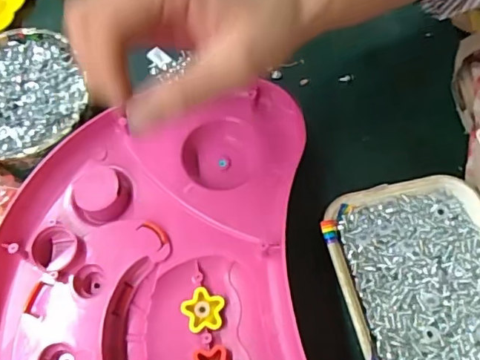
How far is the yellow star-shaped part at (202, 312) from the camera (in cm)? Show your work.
Endpoints: (199, 286), (199, 333)
True size ≈ 2.9 cm
Size in pixels = 333 − 286 = 47 px
Focal length ≈ 490 px
Distance = focal length × true size ÷ size in pixels = 490 × 2.9 ÷ 47 = 30.2 cm
